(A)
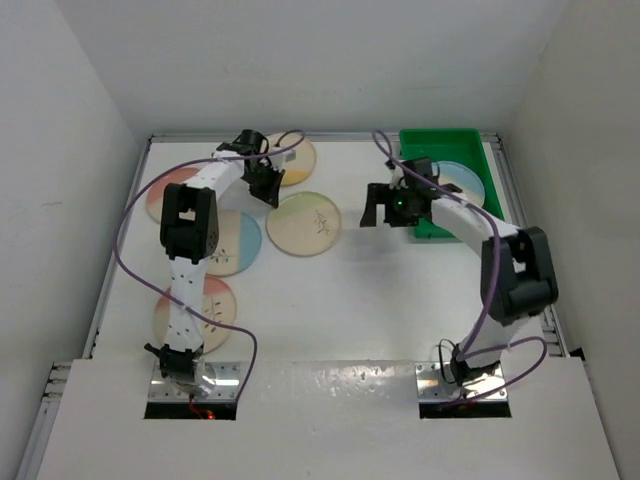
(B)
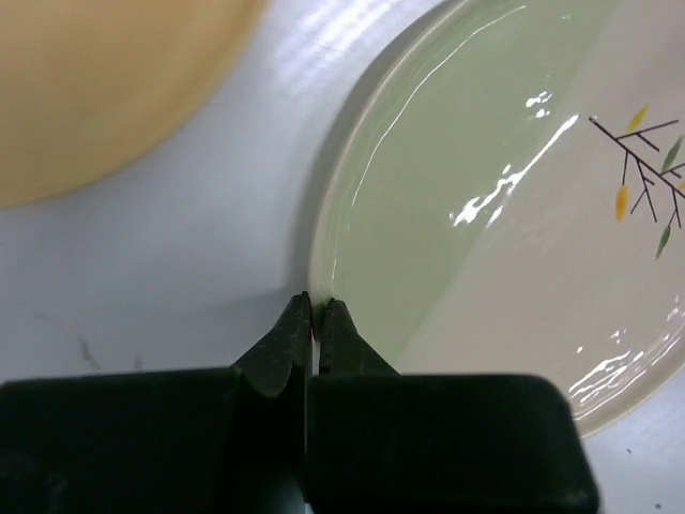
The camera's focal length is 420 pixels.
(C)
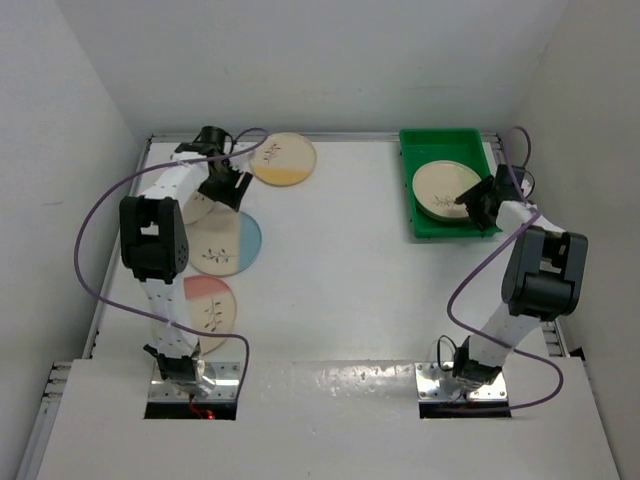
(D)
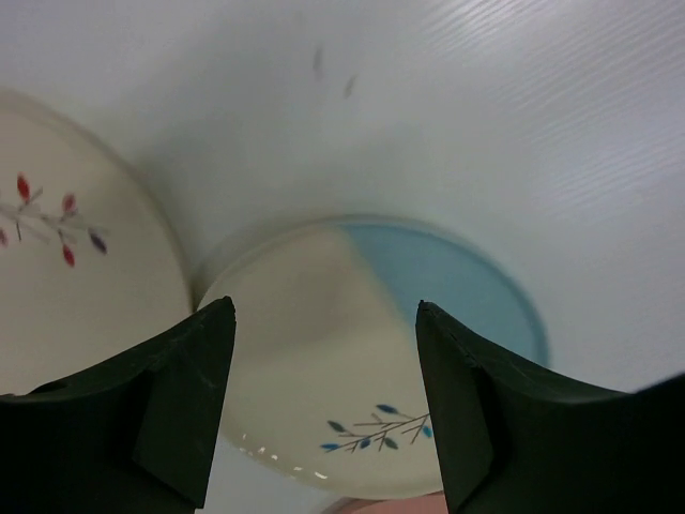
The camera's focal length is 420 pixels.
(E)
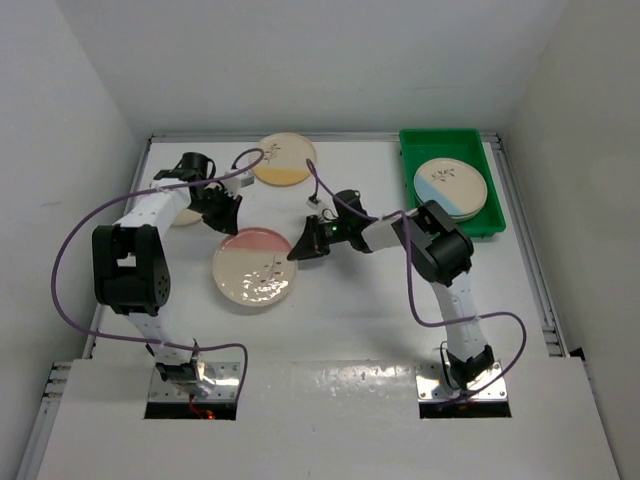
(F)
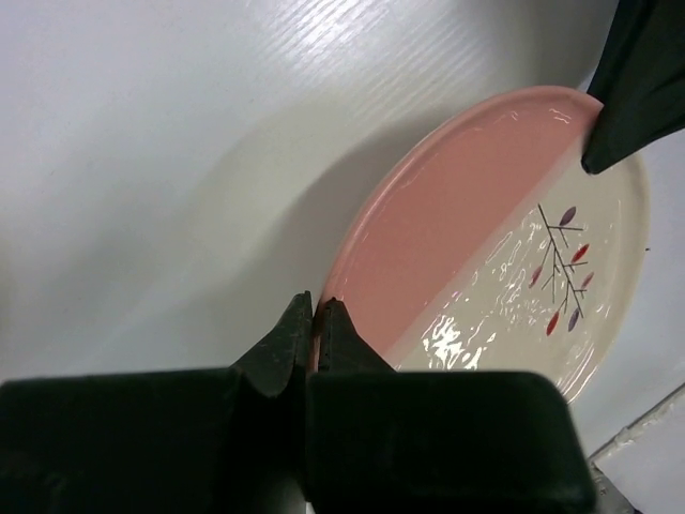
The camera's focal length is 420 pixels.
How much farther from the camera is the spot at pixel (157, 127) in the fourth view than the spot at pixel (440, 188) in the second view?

48 millimeters.

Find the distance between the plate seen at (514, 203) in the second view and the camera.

156 millimeters.

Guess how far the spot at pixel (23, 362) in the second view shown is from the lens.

136 millimeters.

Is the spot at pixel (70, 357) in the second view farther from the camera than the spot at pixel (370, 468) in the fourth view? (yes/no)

No.

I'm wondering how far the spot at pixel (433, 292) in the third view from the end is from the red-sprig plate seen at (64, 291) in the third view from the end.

206 millimeters.

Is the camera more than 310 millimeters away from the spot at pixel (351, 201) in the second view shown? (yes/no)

No.

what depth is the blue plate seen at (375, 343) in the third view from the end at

239 millimeters.

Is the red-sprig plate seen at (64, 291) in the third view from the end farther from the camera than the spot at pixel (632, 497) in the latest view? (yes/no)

No.

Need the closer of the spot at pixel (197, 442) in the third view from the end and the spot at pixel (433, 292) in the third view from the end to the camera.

The spot at pixel (197, 442) in the third view from the end.

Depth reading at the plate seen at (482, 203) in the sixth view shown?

176 millimeters.

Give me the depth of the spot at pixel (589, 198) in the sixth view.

207 millimeters.

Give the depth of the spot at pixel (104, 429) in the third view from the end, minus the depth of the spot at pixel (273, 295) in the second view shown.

-82 millimeters.

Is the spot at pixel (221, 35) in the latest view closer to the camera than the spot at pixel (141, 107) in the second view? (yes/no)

No.

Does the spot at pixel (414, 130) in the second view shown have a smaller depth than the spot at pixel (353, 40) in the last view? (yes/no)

Yes.

